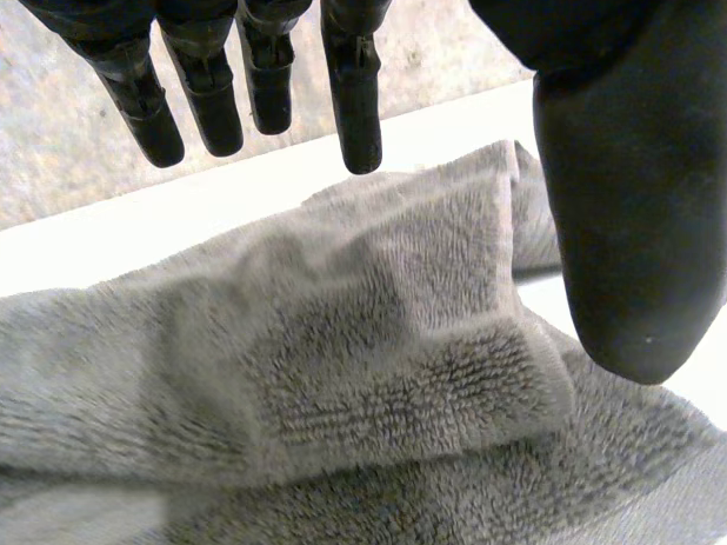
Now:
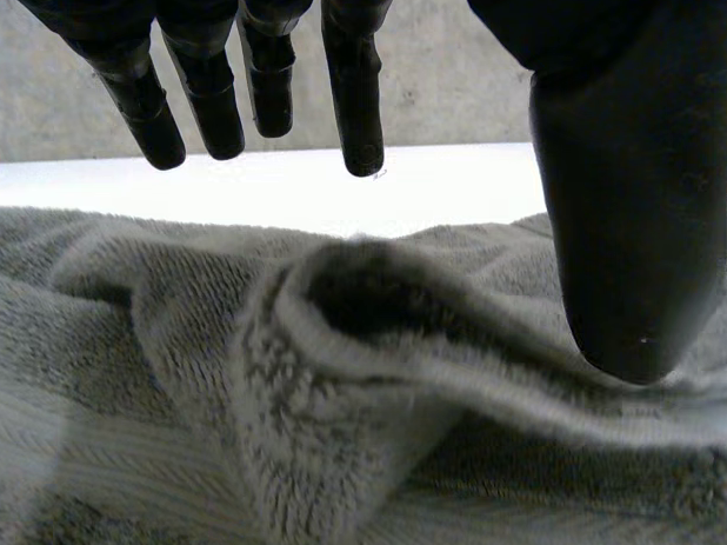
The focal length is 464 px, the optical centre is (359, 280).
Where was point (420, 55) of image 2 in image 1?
[416, 13]
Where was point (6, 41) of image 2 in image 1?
[14, 101]
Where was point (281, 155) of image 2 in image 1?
[300, 150]
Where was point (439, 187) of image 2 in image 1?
[469, 143]
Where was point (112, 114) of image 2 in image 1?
[129, 149]
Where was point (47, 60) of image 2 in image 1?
[56, 110]
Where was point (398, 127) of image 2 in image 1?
[408, 93]
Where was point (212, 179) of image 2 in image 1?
[241, 189]
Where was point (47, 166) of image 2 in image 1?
[80, 214]
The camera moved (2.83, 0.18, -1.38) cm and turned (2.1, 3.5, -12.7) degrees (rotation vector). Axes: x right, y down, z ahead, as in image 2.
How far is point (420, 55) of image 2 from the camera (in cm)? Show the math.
Same point in image 1: (416, 13)
Lens distortion: small
With the camera's turn undone = (416, 13) rotated by (-2.1, -3.5, 12.7) degrees = (441, 53)
Parallax in x = 441 - 420 = 21 px
Pixels from centre = 441 - 359 = 82 px
Depth = (focal length × move right - pixels from centre × move ahead) / parallax = (464 × 2.83 - 82 × (-1.38)) / 21 = (1313.12 - (-113.16)) / 21 = 1426.28 / 21 = 67.9 cm
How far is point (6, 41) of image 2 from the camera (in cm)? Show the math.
Same point in image 1: (14, 101)
Lens distortion: small
With the camera's turn undone = (14, 101) rotated by (-2.1, -3.5, 12.7) degrees = (23, 36)
Parallax in x = 23 - 6 = 17 px
Pixels from centre = 23 - 359 = -336 px
Depth = (focal length × move right - pixels from centre × move ahead) / parallax = (464 × 2.83 - (-336) × (-1.38)) / 17 = (1313.12 - 463.68) / 17 = 849.44 / 17 = 50.0 cm
